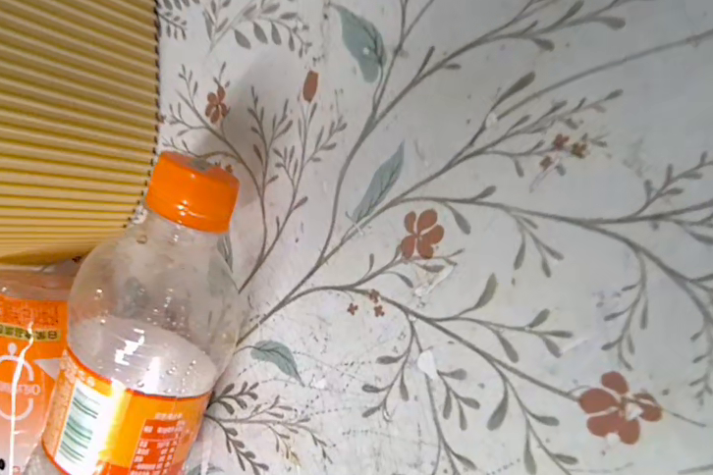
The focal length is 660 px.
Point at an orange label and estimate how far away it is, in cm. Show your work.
Position in the image: (120, 438)
Edges: (49, 411), (187, 453)
Apparent size = √((187 - 49)² + (453 - 411)²) = 144 px
Real size ≈ 5.1 cm
Depth = focal length · real size / apparent size = 660 · 5.1 / 144 = 23.4 cm
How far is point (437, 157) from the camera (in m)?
0.209
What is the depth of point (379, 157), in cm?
22.2
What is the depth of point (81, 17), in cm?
25.5
